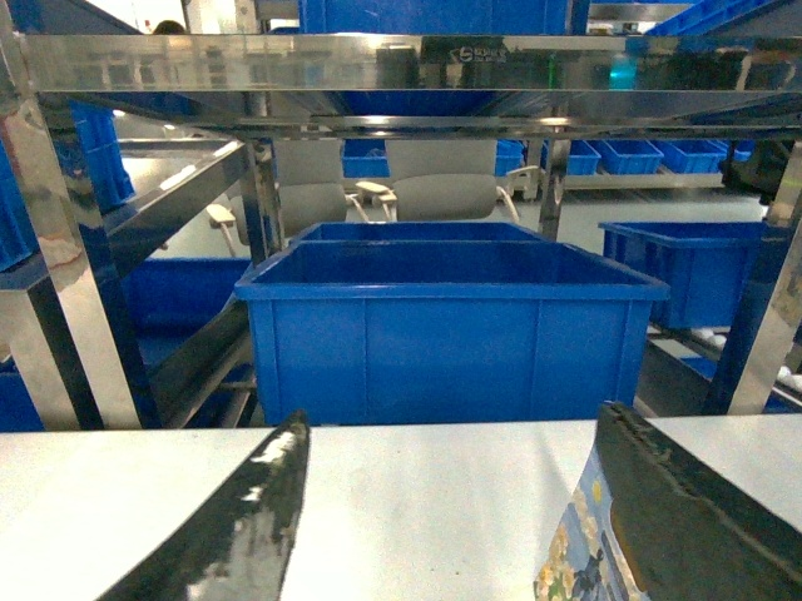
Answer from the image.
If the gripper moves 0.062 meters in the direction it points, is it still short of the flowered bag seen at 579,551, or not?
Yes
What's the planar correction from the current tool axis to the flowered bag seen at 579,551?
Shift 0.088 meters to the right and 0.202 meters down.
